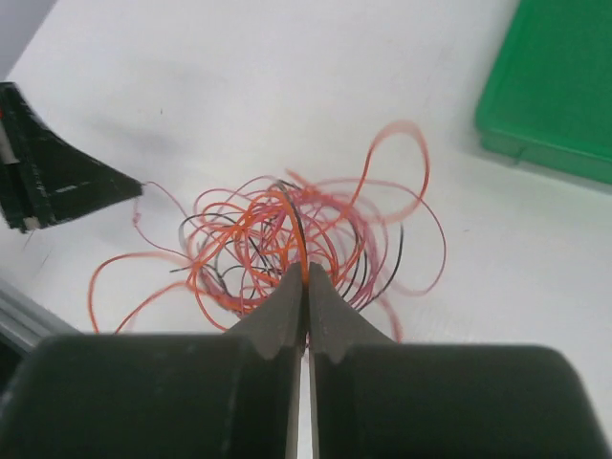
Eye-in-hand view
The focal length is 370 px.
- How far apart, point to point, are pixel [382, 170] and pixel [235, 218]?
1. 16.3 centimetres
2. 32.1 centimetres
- 1. 16.3 centimetres
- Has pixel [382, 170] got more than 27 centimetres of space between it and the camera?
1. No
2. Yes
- 2. Yes
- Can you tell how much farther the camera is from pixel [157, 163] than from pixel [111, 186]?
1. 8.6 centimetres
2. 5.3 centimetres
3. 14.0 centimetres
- 3. 14.0 centimetres
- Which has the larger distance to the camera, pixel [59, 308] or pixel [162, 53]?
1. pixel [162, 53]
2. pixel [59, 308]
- 1. pixel [162, 53]
